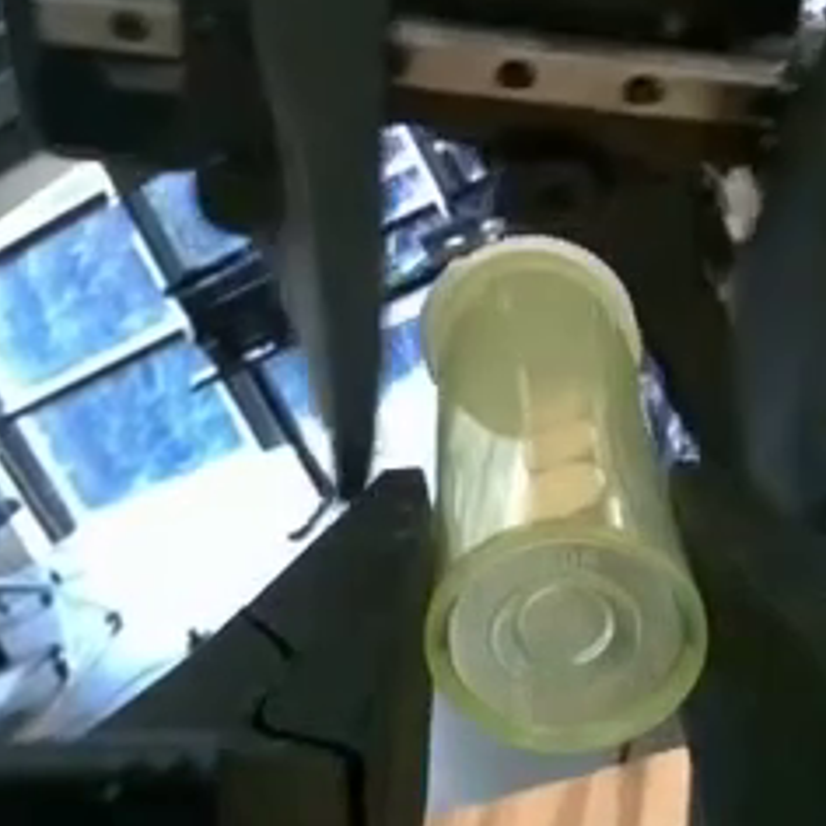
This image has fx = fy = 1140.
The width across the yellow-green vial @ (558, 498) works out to 2.0 centimetres.
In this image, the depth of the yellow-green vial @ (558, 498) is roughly 9.3 centimetres.
